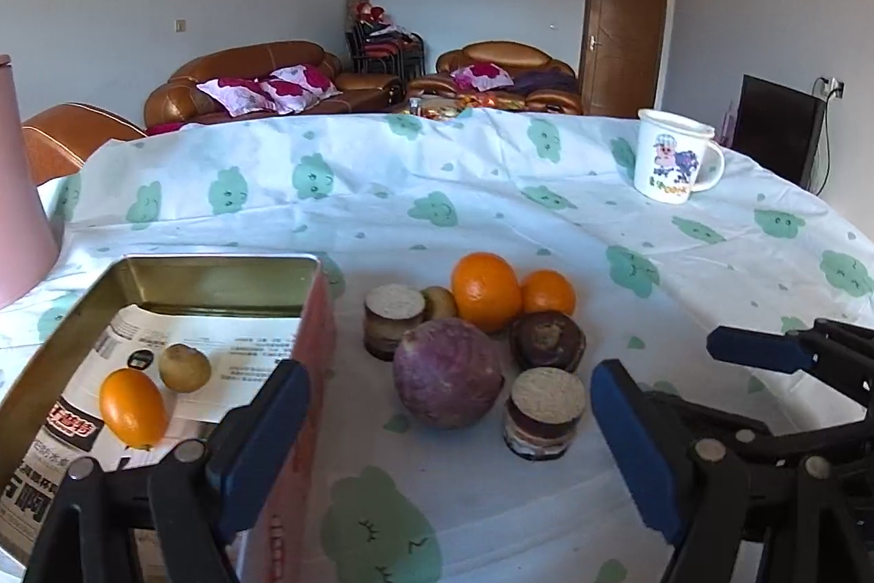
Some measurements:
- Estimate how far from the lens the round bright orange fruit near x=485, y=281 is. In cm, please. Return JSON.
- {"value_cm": 22.7}
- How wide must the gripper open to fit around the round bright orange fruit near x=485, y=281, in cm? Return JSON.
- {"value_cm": 3.6}
